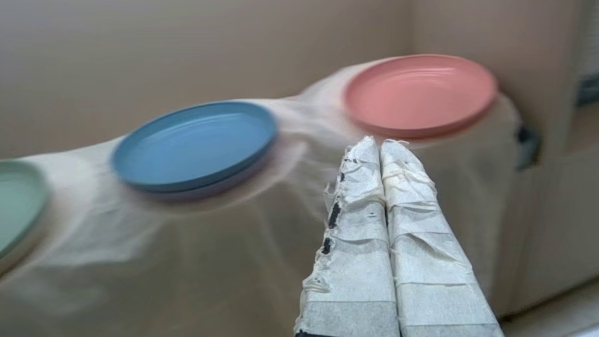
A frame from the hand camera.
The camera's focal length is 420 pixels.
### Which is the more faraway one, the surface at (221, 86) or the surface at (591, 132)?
the surface at (221, 86)

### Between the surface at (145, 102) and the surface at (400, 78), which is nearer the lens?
the surface at (400, 78)

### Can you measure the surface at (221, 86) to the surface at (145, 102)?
0.120m

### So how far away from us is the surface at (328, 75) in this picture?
0.752m

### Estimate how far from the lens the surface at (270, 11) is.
0.675m

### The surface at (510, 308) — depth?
0.724m

